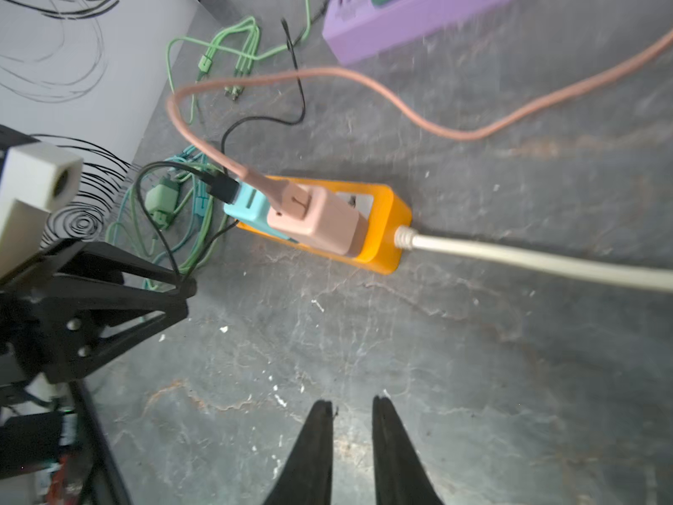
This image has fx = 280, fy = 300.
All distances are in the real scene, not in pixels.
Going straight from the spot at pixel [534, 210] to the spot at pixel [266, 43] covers 399 mm.
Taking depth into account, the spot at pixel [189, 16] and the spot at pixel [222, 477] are 835 mm apart.
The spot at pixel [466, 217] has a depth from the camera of 173 mm.
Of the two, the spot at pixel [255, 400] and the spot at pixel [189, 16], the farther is the spot at pixel [189, 16].
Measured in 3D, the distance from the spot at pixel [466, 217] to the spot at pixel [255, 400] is 210 mm.
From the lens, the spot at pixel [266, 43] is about 389 mm away.
